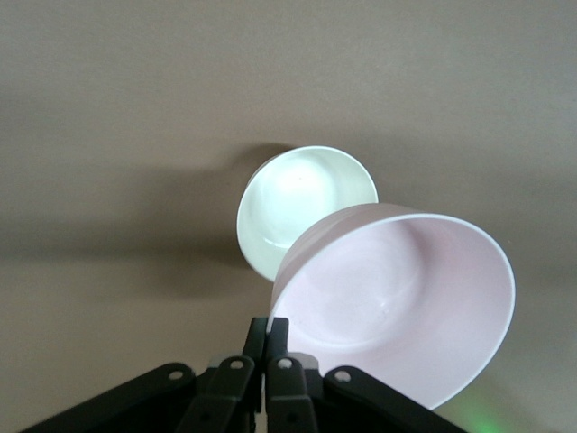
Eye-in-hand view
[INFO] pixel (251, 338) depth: 141 mm
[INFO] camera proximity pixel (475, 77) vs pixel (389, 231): pixel (389, 231)
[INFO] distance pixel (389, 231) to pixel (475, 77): 227 mm
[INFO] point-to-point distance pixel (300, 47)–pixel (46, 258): 264 mm
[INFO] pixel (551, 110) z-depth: 356 mm
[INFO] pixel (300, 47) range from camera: 274 mm
